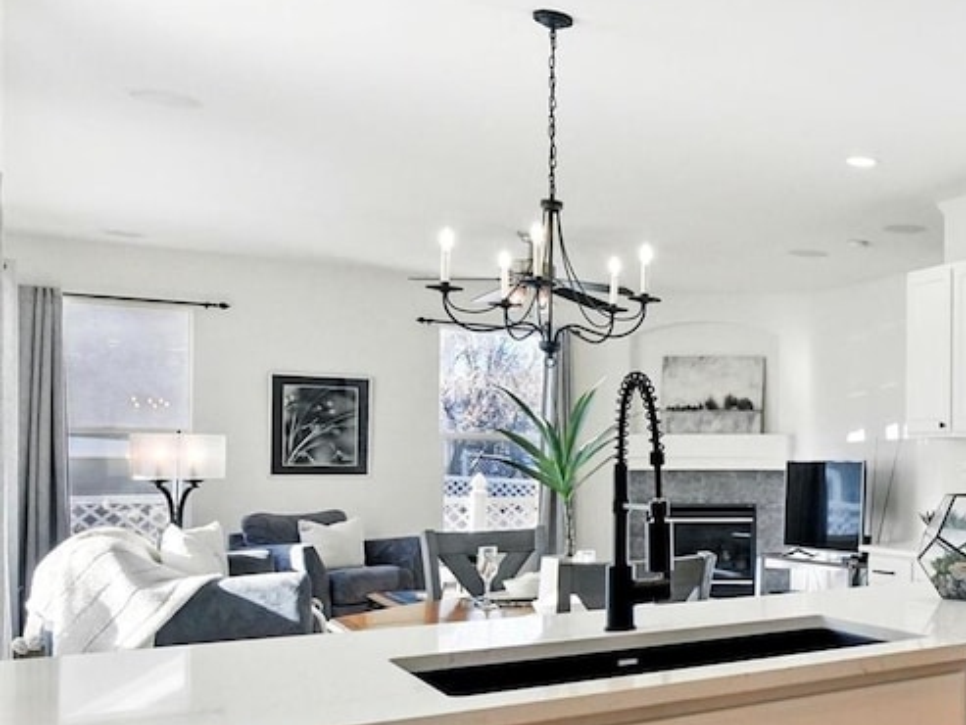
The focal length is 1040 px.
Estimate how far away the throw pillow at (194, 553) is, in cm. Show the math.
Endpoints: (159, 550), (227, 550)
True size ≈ 33.7 cm
Size in pixels = 227 - 159 = 68 px
Distance from the camera = focal length * true size / size in pixels = 1040 * 33.7 / 68 = 515.4 cm
